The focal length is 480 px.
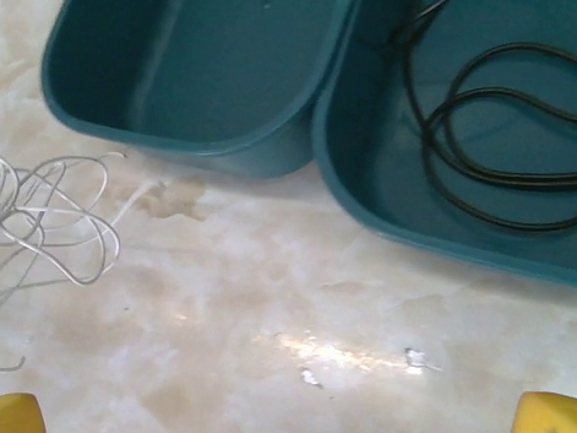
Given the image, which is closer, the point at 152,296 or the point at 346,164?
the point at 346,164

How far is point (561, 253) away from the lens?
0.692 ft

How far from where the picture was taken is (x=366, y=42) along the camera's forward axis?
0.719 ft

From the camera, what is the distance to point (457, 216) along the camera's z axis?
22.9 cm

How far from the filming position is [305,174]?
0.263 m

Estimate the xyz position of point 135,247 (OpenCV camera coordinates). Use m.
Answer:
(-0.091, 0.018, 0.282)

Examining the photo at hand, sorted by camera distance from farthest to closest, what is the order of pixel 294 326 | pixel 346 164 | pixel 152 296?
1. pixel 152 296
2. pixel 294 326
3. pixel 346 164

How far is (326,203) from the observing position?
0.836ft

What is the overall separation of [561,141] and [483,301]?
0.270ft

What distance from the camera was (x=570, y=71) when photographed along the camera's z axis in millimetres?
234

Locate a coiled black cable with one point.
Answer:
(533,182)

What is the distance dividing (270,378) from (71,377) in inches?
4.78

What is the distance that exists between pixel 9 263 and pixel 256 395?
192 millimetres

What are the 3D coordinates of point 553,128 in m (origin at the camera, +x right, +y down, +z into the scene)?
(0.123, -0.041, 0.228)

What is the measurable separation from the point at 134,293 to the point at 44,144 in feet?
0.445

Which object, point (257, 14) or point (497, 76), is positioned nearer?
point (497, 76)

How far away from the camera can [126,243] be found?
285 millimetres

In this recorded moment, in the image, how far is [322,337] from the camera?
0.770ft
